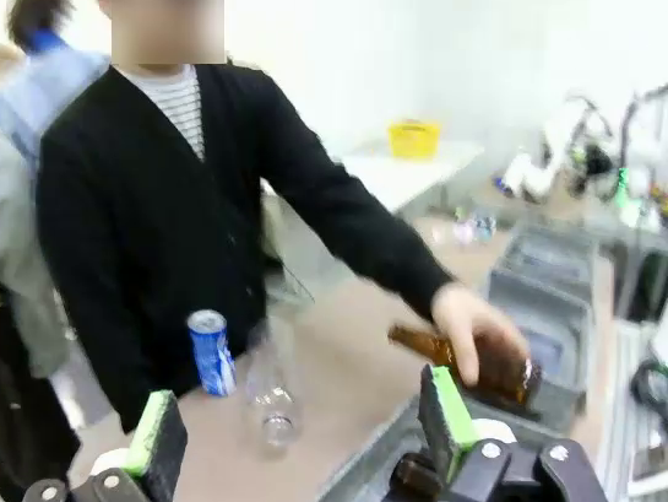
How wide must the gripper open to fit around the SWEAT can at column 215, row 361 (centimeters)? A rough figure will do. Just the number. 5
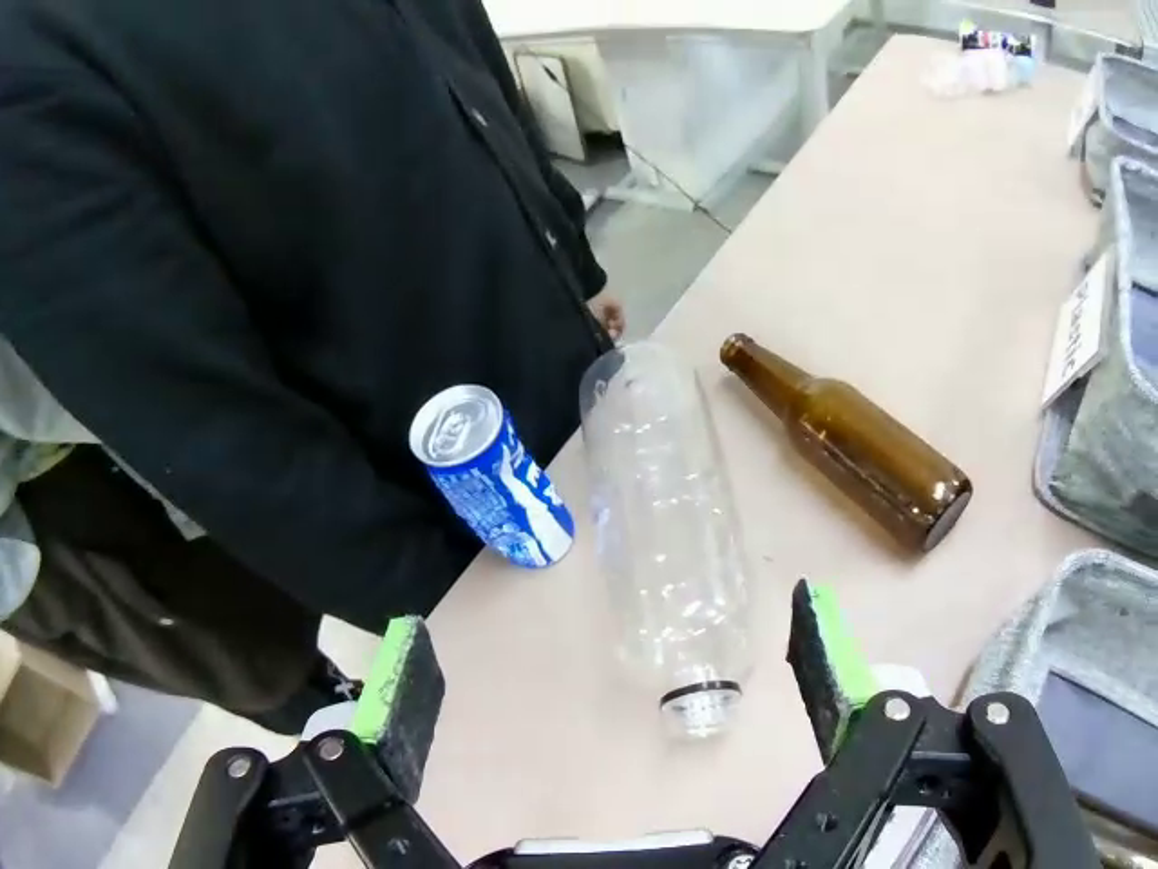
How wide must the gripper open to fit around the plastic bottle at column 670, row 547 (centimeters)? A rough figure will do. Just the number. 8
